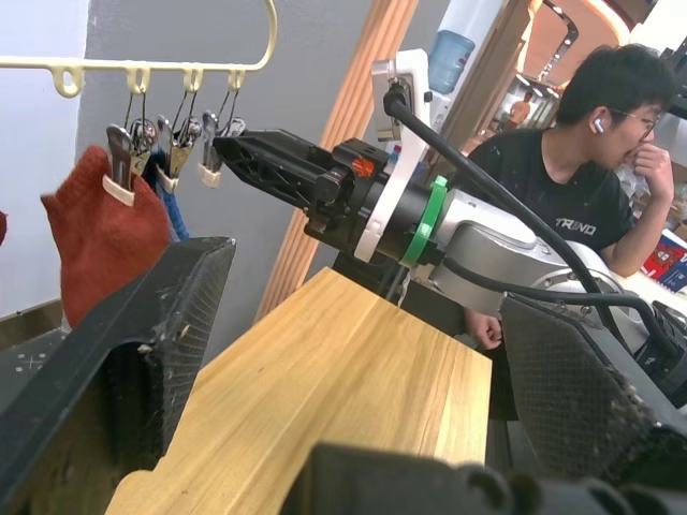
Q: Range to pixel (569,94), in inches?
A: Somewhere near 34.6 inches.
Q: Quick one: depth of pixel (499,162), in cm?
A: Depth: 93.4 centimeters.
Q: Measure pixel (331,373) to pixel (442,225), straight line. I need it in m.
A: That's roughly 0.290 meters.
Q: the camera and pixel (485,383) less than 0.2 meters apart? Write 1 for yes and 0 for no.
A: 0
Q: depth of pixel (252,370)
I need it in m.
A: Maybe 0.462 meters.
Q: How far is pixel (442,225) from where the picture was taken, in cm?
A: I'd say 24.4 centimeters.
